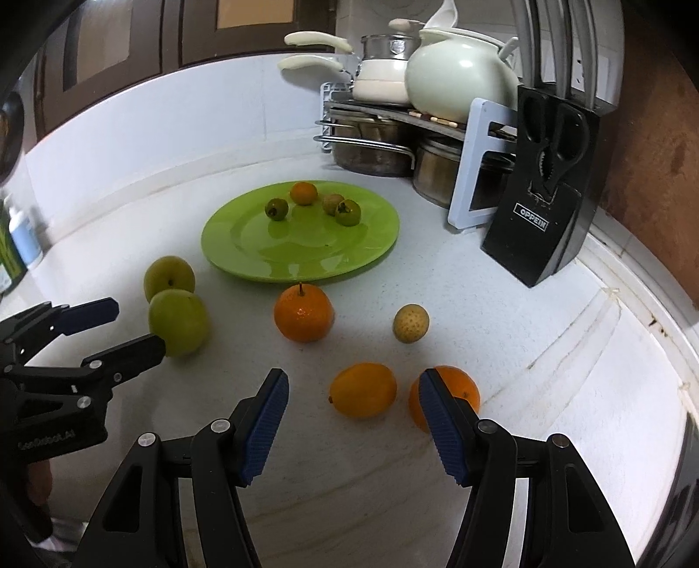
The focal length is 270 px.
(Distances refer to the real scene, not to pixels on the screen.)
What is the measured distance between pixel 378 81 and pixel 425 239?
0.290m

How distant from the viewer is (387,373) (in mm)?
148

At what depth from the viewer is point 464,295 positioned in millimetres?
235

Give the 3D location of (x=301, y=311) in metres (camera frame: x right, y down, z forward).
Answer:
(-0.034, 0.007, 0.171)

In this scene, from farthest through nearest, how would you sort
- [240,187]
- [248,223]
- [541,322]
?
[240,187] → [248,223] → [541,322]

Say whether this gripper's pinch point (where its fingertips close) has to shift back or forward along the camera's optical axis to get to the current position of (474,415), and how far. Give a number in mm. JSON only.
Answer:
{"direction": "back", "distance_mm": 48}

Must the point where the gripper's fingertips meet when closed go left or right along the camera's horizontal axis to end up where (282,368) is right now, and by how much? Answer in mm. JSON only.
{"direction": "left", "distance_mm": 50}

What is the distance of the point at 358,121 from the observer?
364 mm

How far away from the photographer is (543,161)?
181 millimetres

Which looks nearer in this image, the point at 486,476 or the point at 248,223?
the point at 486,476

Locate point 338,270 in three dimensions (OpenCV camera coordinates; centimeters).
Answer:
(-1.2, -2.4, 22.0)

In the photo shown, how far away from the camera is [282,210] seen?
0.292 meters

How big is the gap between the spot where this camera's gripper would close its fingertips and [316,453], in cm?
5.6

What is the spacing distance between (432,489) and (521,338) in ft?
0.487

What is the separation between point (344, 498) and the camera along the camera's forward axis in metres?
0.117

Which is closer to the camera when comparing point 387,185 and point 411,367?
point 411,367

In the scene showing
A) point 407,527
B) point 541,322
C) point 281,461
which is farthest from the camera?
point 541,322

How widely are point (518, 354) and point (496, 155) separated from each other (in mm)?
260

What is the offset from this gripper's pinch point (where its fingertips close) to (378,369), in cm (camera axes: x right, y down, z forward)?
(1.3, 0.2, 1.8)

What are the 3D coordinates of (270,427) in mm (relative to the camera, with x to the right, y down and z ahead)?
(-31, 47, 89)

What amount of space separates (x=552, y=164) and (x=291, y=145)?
1.662ft

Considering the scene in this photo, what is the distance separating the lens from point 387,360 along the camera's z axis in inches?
7.24

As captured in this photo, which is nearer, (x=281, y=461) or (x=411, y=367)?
(x=281, y=461)

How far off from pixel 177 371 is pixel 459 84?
1.258 feet

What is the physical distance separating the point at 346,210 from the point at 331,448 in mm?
232

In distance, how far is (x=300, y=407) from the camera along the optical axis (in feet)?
0.511

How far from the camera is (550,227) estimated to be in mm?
207
